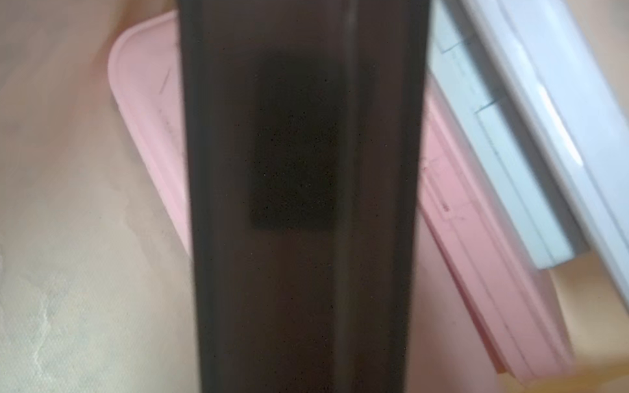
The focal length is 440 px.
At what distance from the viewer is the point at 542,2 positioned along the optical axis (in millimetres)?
160

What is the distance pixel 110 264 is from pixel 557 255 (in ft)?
0.690

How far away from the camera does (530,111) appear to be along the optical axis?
178 mm

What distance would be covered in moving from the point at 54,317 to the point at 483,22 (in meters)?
0.200

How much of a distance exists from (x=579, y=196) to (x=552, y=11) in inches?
2.77

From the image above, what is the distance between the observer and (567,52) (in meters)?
0.163

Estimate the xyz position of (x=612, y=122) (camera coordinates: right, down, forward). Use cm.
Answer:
(11.1, -2.7, 16.9)

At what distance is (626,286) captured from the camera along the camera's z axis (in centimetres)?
19.3

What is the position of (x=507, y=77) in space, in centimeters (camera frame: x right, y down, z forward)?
(7.6, -4.5, 17.6)

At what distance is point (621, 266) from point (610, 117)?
6.0 cm

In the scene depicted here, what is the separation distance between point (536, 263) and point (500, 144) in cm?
5.8

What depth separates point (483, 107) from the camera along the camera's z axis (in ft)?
0.699

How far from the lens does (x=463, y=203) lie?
210 millimetres

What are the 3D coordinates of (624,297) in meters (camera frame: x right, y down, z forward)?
(0.129, 0.038, 0.196)

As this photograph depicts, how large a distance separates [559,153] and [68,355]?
0.685ft

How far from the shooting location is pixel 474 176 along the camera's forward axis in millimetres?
206

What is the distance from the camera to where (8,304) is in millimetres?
162

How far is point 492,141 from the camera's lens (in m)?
0.216
